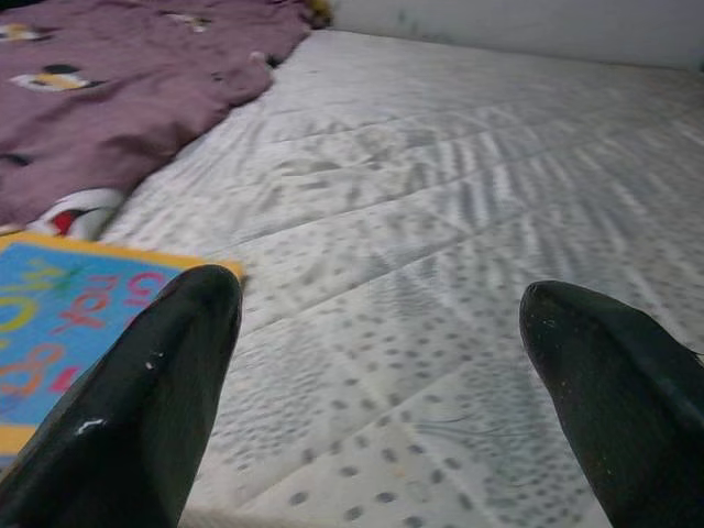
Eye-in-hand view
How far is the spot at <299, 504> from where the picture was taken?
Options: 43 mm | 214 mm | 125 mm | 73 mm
214 mm
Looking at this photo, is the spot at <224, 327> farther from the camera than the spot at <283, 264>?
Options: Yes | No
No
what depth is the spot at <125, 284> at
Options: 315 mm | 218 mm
315 mm
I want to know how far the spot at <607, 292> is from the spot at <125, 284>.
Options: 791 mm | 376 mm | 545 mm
376 mm
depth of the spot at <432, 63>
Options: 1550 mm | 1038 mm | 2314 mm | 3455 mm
1038 mm
